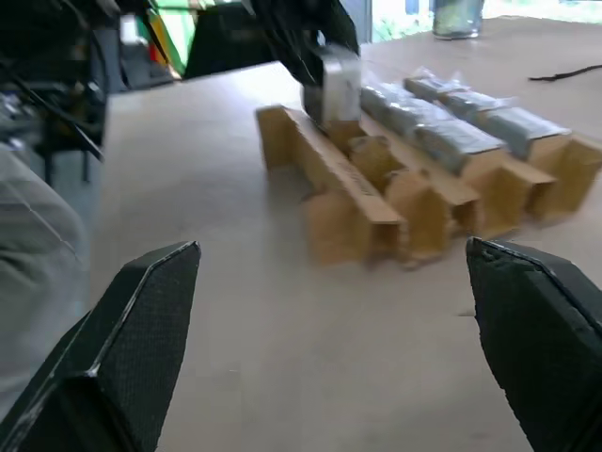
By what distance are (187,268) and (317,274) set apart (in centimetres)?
12.9

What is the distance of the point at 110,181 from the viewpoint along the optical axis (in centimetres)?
33.1

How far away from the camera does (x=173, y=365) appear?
7.9 centimetres

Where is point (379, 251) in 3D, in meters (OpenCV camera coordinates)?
(0.047, 0.016, 0.214)

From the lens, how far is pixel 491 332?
85mm

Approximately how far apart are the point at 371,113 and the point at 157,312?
284 millimetres

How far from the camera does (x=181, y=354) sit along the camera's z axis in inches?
3.33

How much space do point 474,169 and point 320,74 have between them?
106 millimetres

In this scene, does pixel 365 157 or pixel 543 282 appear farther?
pixel 365 157

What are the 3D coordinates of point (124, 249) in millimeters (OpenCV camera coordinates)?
(-114, 17, 244)

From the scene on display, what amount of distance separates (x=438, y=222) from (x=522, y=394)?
0.138 meters

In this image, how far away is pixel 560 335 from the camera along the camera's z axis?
63mm

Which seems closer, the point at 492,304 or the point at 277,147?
the point at 492,304

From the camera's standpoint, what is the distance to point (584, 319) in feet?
0.199

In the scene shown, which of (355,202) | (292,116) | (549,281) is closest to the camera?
(549,281)

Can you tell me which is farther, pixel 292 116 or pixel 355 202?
pixel 292 116

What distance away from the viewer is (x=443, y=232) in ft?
0.658

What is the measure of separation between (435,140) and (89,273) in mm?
233

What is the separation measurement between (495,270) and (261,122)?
23.9 centimetres

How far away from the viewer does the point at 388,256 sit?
8.50 inches

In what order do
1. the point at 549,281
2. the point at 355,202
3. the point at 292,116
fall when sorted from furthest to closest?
1. the point at 292,116
2. the point at 355,202
3. the point at 549,281

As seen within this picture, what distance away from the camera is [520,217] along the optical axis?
21.3 centimetres

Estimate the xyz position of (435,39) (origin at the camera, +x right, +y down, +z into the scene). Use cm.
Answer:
(26.2, -35.0, 70.4)
